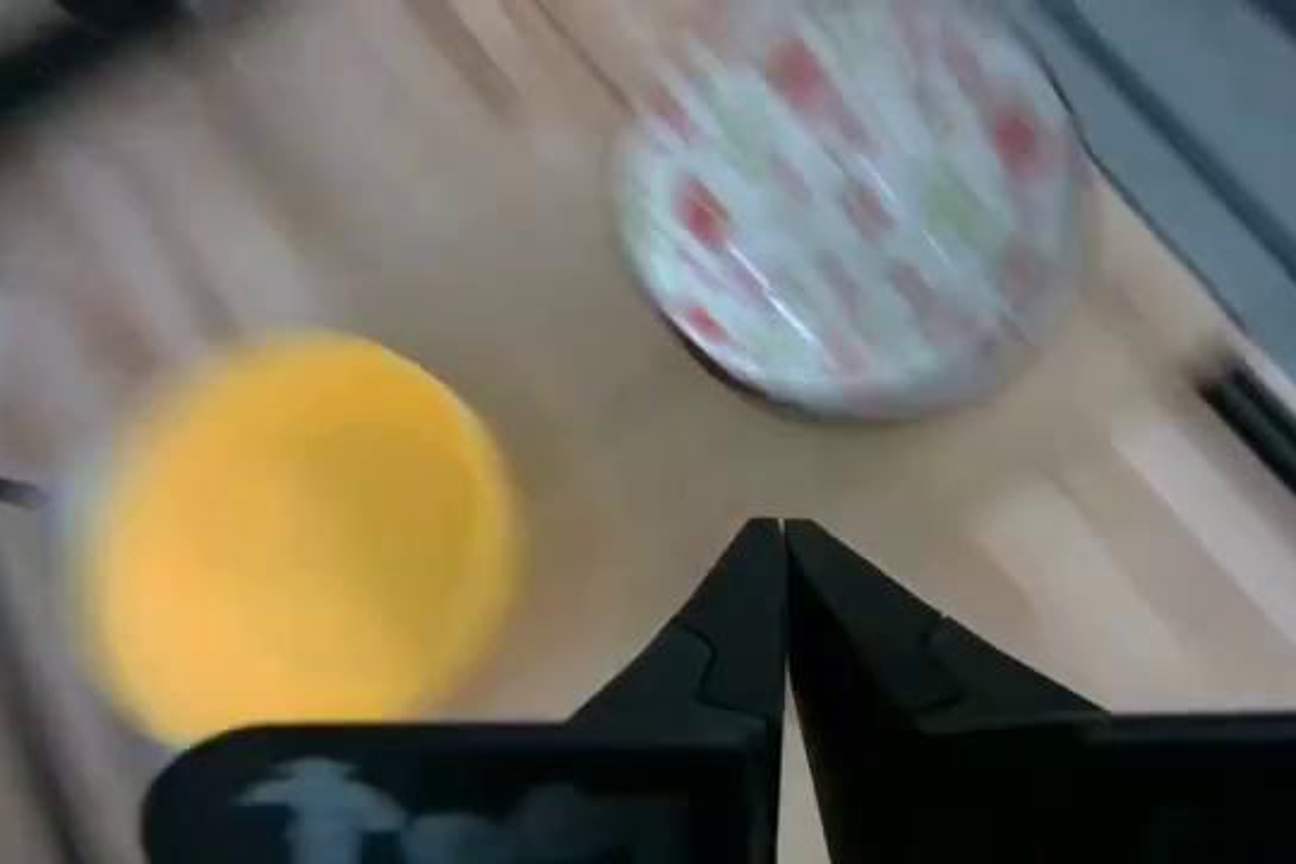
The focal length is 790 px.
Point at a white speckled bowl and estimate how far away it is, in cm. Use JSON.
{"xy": [853, 181], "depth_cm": 24.9}
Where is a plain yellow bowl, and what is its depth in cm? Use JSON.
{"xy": [298, 548], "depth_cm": 25.8}
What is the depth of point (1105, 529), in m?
0.40
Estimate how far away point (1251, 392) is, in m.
0.40
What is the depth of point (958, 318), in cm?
22.2
